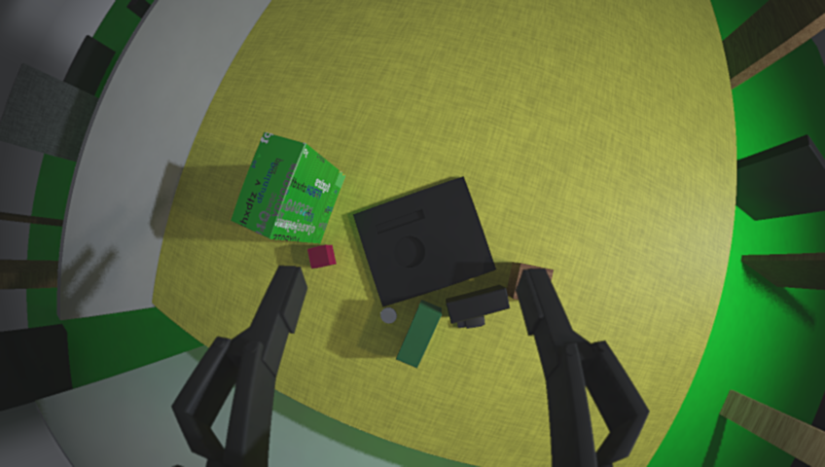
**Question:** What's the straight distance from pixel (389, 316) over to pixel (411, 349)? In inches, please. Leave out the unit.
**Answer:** 2.7

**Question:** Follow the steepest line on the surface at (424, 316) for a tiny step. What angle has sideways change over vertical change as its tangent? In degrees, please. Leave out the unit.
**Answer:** 90

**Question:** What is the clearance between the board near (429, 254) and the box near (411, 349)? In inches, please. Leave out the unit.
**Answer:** 0.3

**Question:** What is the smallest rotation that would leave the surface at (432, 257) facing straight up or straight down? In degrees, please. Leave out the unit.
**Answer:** 0

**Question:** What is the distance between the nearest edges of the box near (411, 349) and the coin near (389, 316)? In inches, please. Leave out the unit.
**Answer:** 0.9

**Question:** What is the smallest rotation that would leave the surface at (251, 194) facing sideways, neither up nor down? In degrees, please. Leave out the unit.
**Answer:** 90

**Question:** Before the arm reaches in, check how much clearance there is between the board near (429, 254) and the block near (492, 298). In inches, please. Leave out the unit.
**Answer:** 0.6

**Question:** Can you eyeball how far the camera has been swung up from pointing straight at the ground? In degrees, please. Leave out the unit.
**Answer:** 6

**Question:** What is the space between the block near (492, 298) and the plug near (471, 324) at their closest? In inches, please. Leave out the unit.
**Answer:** 0.2

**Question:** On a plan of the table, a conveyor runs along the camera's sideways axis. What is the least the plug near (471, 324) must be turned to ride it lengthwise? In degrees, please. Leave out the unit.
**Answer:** 8

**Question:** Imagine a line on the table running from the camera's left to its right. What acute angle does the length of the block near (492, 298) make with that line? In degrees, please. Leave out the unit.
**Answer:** 14

